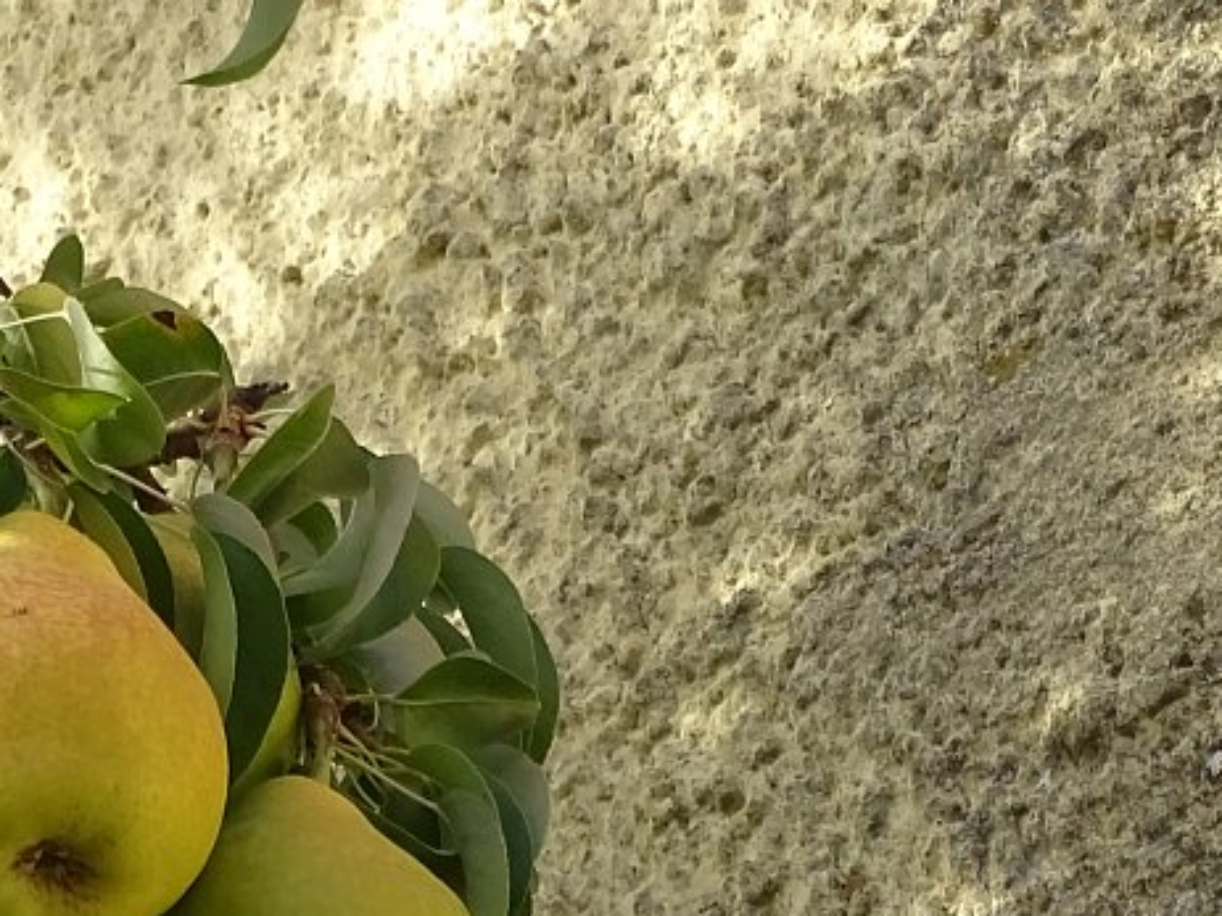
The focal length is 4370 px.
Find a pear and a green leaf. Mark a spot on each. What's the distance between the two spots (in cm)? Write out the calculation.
Pear: at (25, 753), depth ≈ 74.9 cm
Green leaf: at (241, 626), depth ≈ 80.7 cm
Gap across the image ≈ 4.4 cm
Depth gap = 80.7 - 74.9 = 5.8 cm
Straight-line distance = √(gap across the image² + depth gap²) = √(4.4² + 5.8²) = 7.3 cm
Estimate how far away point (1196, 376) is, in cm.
103.9
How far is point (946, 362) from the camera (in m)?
1.075
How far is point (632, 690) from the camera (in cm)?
110.3
